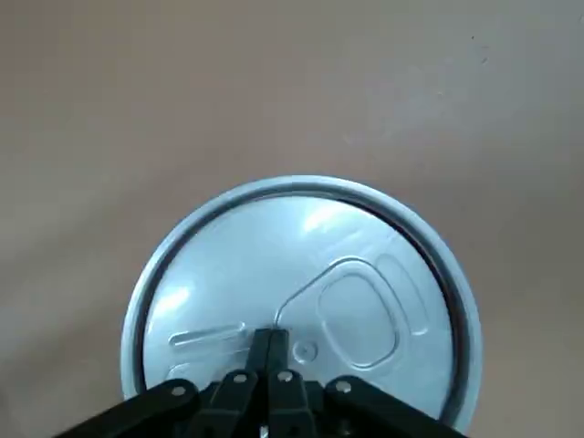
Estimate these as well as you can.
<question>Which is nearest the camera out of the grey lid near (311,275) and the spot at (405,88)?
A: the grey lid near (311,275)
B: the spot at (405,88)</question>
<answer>A: the grey lid near (311,275)</answer>
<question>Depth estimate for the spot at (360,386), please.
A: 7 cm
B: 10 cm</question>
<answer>B: 10 cm</answer>
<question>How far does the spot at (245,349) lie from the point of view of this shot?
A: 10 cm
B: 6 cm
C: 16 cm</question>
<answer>C: 16 cm</answer>
